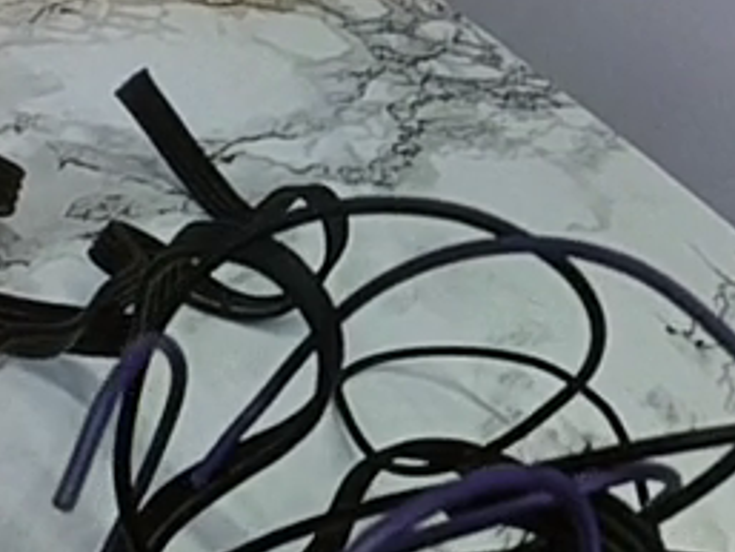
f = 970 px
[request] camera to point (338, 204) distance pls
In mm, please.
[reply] 206 mm, roughly.
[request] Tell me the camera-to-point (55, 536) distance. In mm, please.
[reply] Looks like 127 mm.
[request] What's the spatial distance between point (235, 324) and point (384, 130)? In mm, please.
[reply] Close to 94 mm.
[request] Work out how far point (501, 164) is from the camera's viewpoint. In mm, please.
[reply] Estimated at 269 mm.
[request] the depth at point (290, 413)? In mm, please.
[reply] It's roughly 162 mm from the lens.
